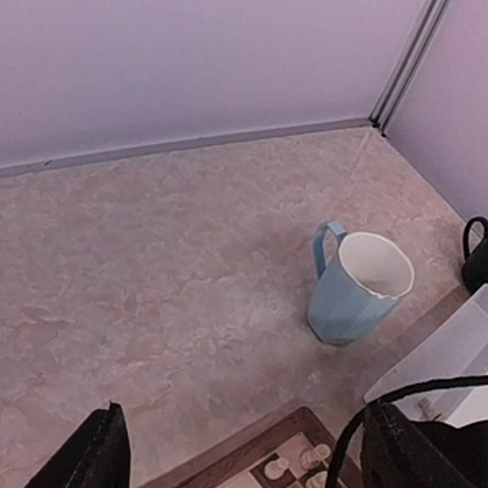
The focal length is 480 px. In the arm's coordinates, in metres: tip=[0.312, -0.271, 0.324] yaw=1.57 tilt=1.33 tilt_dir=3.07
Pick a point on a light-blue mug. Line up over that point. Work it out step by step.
Light-blue mug: pixel (347, 286)
Spot straight below the gripper: below the image
Offset right in the image ≈ 0.164 m
Offset up in the image ≈ 0.234 m
Image right, in the arm's axes = (cos(yaw), sin(yaw)) = (cos(1.57), sin(1.57)) = (0.001, 1.000)
Image up, in the arm's axes = (-sin(yaw), cos(yaw)) = (-1.000, 0.001)
Move = offset right × image right + offset up × image up = 0.164 × (0.001, 1.000) + 0.234 × (-1.000, 0.001) = (-0.234, 0.164) m
Goal = tip + move = (0.312, -0.271) + (-0.234, 0.164) = (0.078, -0.107) m
Length of the move = √((-0.234)² + 0.164²) = 0.286 m
Lined up to begin with (within 0.02 m)? 0.286 ≥ 0.02, so no
